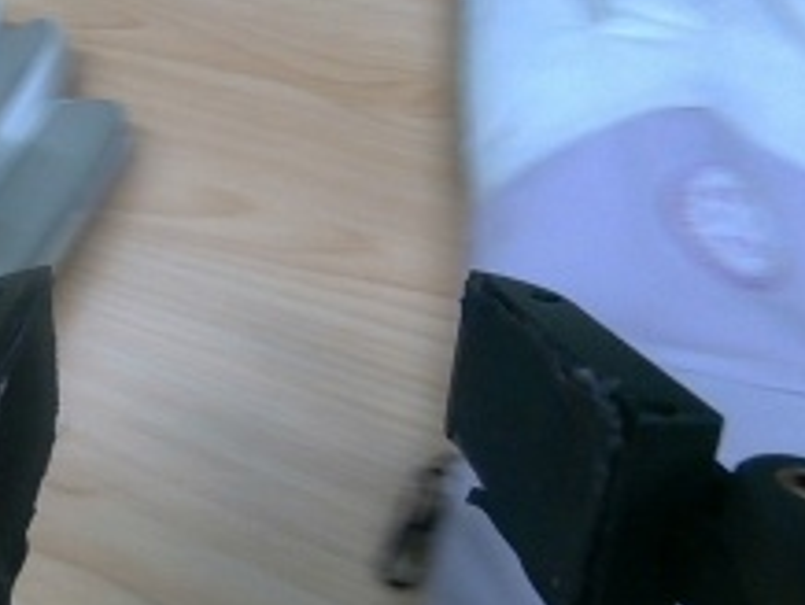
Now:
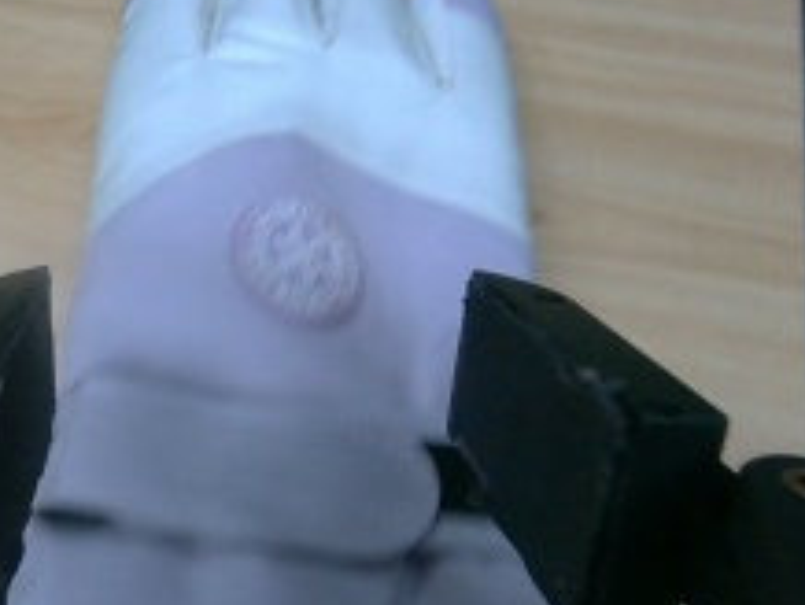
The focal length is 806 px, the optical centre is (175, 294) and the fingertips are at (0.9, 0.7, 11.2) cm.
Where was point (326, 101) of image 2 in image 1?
[729, 80]
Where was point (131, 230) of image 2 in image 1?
[549, 188]
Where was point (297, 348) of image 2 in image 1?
[743, 308]
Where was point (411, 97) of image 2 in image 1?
out of view
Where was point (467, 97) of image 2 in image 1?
out of view
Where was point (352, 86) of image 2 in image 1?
[750, 67]
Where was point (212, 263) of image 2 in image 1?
[645, 224]
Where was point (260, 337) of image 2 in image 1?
[706, 295]
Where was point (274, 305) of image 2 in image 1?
[715, 266]
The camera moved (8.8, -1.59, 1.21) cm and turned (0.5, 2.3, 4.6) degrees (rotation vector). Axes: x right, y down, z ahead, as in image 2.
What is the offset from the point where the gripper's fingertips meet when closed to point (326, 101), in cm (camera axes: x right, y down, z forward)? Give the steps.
Same point in image 1: (729, 80)
Lens distortion: small
Without the rotation = (729, 80) rotated by (-0.5, -2.3, -4.6) degrees = (663, 52)
Disparity in x = 663 - 326 = 337 px
Pixels from centre = 663 - 175 = 488 px
Depth = (focal length · move right - pixels from centre · move ahead) / disparity = (806 · 8.8 - 488 · 1.21) / 337 = (7092.8 - 590.48) / 337 = 6502.32 / 337 = 19.3 cm
Right of the camera = (x - centre x) · depth / focal length = (326 - 175) · 19.3 / 806 = 3.6 cm
Down from the camera = (y - centre y) · depth / focal length = (101 - 294) · 19.3 / 806 = -4.6 cm
From the fingertips = (right, down, depth) - fingertips = (3.6, -4.6, 19.3) - (0.9, 0.7, 11.2) = (2.7, -5.3, 8.1) cm
Would the fingertips close on that exact spot? no
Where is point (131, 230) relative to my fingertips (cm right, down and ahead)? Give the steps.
Same point in image 1: (549, 188)
Lens distortion: small
Without the rotation = (549, 188) rotated by (-0.5, -2.3, -4.6) degrees = (501, 169)
Disparity in x = 501 - 131 = 370 px
Pixels from centre = 501 - 175 = 326 px
Depth = (focal length · move right - pixels from centre · move ahead) / disparity = (806 · 8.8 - 326 · 1.21) / 370 = (7092.8 - 394.46) / 370 = 6698.34 / 370 = 18.1 cm
Right of the camera = (x - centre x) · depth / focal length = (131 - 175) · 18.1 / 806 = -1.0 cm
Down from the camera = (y - centre y) · depth / focal length = (230 - 294) · 18.1 / 806 = -1.4 cm
From the fingertips = (right, down, depth) - fingertips = (-1.0, -1.4, 18.1) - (0.9, 0.7, 11.2) = (-1.9, -2.1, 6.9) cm
Would the fingertips close on that exact spot? no
